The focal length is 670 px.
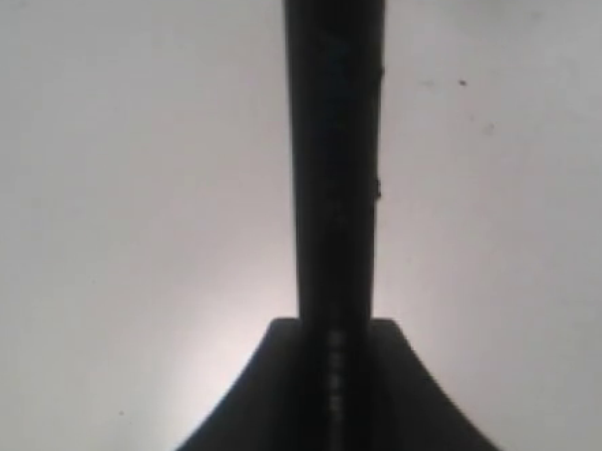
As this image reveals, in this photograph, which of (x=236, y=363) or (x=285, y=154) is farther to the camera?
(x=236, y=363)

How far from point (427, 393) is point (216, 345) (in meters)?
0.213

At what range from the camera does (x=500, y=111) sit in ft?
0.538

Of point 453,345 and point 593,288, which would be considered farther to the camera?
point 453,345

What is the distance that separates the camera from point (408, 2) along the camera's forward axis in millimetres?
154

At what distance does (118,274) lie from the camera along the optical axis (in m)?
0.282

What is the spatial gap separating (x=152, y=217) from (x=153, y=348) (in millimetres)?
91

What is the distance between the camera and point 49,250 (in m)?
0.288

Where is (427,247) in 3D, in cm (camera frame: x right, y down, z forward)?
(3.9, 0.7, 20.5)

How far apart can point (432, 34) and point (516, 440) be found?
16.9cm

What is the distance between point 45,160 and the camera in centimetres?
24.6

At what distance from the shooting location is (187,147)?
0.215 meters

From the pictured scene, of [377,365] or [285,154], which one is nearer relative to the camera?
[377,365]

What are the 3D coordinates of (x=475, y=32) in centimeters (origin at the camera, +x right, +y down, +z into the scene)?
(4.0, -4.5, 15.3)

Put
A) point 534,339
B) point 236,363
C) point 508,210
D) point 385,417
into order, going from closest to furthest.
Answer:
point 385,417
point 508,210
point 534,339
point 236,363

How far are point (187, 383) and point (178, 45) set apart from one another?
0.188 metres

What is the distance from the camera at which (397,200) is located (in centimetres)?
19.7

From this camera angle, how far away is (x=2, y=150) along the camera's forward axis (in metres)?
0.252

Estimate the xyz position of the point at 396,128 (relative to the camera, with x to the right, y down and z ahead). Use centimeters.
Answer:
(2.6, -2.6, 18.0)

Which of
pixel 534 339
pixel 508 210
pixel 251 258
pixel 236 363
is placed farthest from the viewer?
pixel 236 363

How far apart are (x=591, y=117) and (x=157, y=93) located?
12.2 cm

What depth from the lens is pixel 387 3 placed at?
0.155 m

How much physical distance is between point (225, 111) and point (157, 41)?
0.027m
